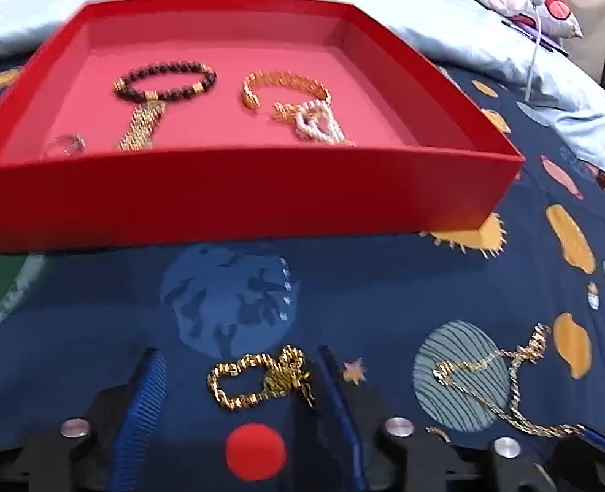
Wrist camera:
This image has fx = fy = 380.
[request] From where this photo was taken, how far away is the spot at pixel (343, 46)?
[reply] 32.1 cm
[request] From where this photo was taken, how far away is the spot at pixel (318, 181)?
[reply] 13.7 cm
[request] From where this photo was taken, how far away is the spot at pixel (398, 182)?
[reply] 14.7 cm
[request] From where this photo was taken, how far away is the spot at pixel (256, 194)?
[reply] 13.5 cm
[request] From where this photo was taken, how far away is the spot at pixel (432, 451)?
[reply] 6.9 cm
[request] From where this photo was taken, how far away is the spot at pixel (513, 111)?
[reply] 34.9 cm
